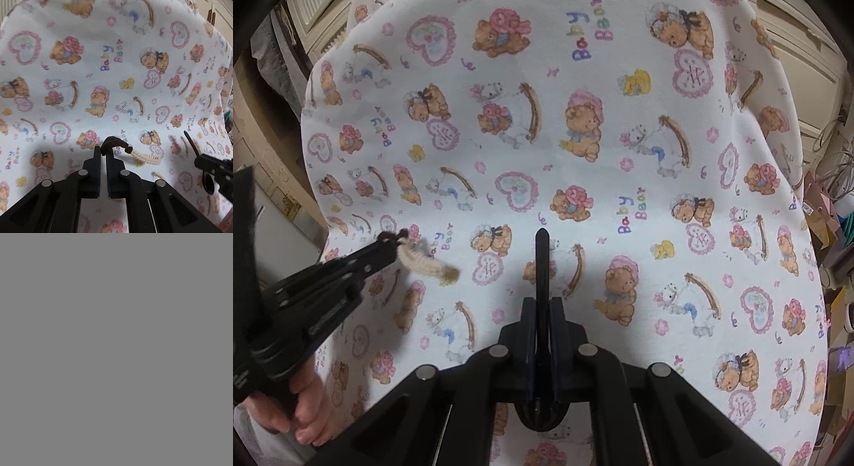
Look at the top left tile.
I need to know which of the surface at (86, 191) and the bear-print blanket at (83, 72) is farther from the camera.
bear-print blanket at (83, 72)
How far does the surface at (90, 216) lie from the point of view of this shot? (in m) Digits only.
0.096
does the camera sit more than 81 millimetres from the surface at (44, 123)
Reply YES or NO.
YES
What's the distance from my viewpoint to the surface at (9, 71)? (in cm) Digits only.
7.3
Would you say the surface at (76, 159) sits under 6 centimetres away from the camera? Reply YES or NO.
NO
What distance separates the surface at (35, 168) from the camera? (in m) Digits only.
0.117
